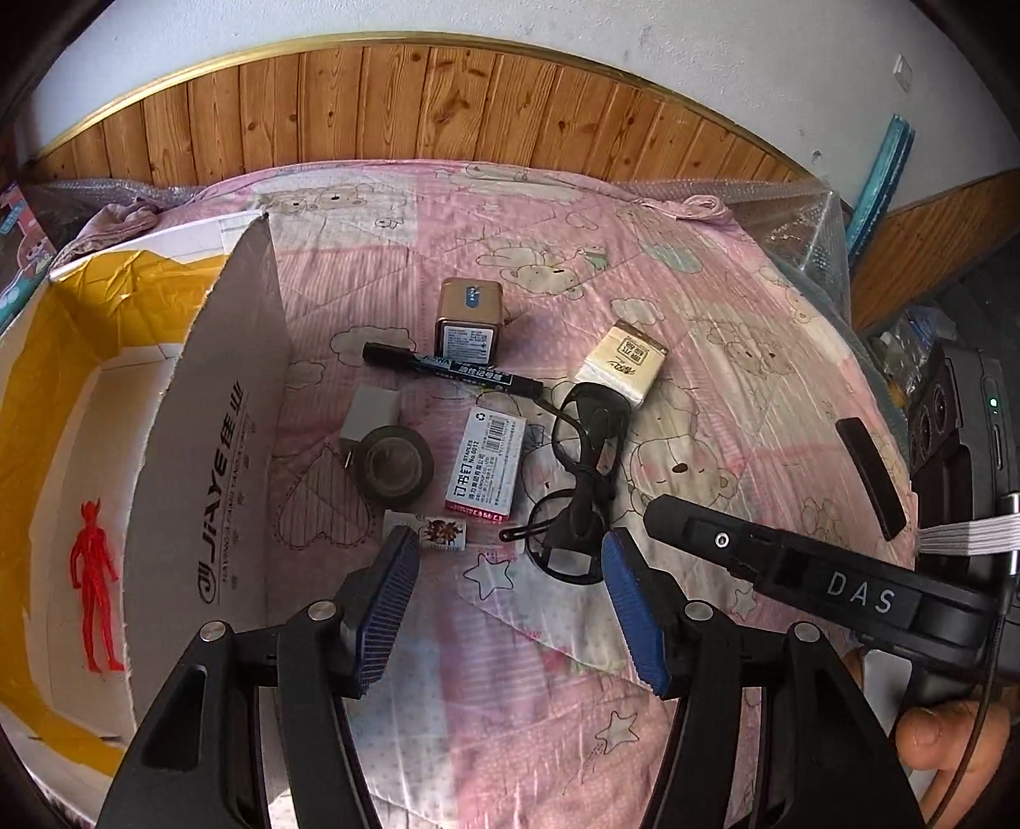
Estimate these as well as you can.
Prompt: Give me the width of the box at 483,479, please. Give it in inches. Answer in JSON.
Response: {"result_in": 1.5}

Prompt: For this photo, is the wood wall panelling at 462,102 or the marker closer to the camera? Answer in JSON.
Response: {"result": "marker"}

